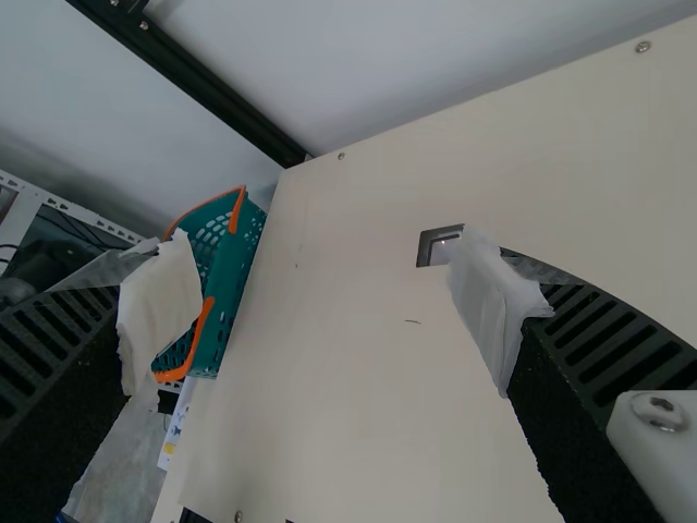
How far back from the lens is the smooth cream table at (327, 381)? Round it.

55 cm

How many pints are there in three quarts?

There are six pints in three quarts.

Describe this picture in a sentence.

A gripper with two dark, slotted fingers tipped in whitish wrapping is held over a plain cream surface, with a teal and orange basket beside it.

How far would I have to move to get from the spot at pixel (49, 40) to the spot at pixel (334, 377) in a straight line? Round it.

76 cm

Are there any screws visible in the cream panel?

Yes, there are.

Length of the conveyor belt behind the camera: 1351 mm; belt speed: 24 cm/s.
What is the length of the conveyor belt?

The conveyor belt is 1351 mm long.

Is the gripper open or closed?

The gripper is open, with a wide gap between its fingers.

